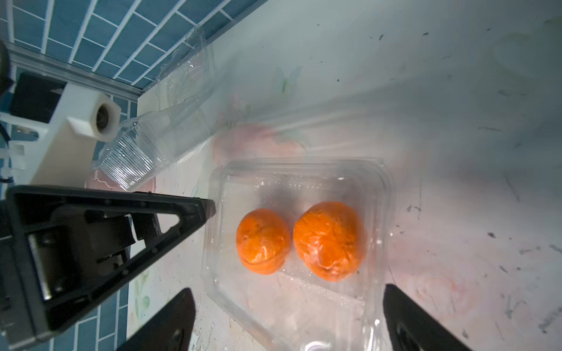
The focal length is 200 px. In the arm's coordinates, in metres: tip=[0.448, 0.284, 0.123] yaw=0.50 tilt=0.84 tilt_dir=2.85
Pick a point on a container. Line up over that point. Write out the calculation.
Container: pixel (297, 311)
Going straight down, the gripper lands at: (342, 260)
Error right in the image ≈ -0.067 m
Error up in the image ≈ -0.070 m
Image right, in the arm's axes = (cos(yaw), sin(yaw)) = (cos(0.50), sin(0.50)) = (0.878, 0.479)
Image up, in the arm's axes = (-sin(yaw), cos(yaw)) = (-0.479, 0.878)
Move = error right · image right + error up · image up = -0.067 · (0.878, 0.479) + (-0.070) · (-0.479, 0.878) = (-0.025, -0.094) m
Target = tip + move = (0.448, 0.284) + (-0.025, -0.094) = (0.423, 0.190) m
Length of the move = √((-0.025)² + (-0.094)²) = 0.097 m
Lined up before moving (within 0.02 m)? 0.097 ≥ 0.02, so no
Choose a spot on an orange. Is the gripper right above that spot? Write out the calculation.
Orange: pixel (262, 233)
Going straight down, the gripper lands at: (342, 260)
Error right in the image ≈ -0.074 m
Error up in the image ≈ 0.013 m
Image right, in the arm's axes = (cos(yaw), sin(yaw)) = (cos(0.50), sin(0.50)) = (0.878, 0.479)
Image up, in the arm's axes = (-sin(yaw), cos(yaw)) = (-0.479, 0.878)
Move = error right · image right + error up · image up = -0.074 · (0.878, 0.479) + 0.013 · (-0.479, 0.878) = (-0.071, -0.024) m
Target = tip + move = (0.448, 0.284) + (-0.071, -0.024) = (0.377, 0.260) m
Length of the move = √((-0.071)² + (-0.024)²) = 0.075 m
Lined up (within 0.02 m)? 0.075 ≥ 0.02, so no
